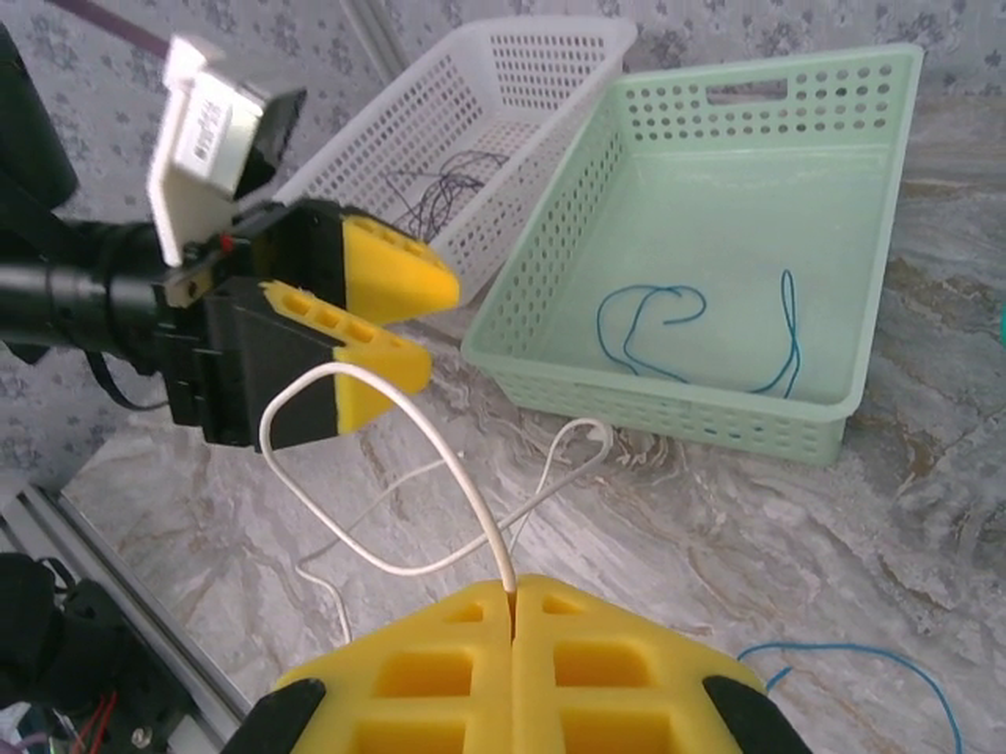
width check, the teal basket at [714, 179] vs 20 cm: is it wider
Yes.
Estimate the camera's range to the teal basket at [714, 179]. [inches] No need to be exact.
Around 22 in.
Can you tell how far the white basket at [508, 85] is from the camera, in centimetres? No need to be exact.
Around 73 cm.
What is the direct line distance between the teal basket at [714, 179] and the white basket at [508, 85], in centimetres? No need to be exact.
Around 30 cm.
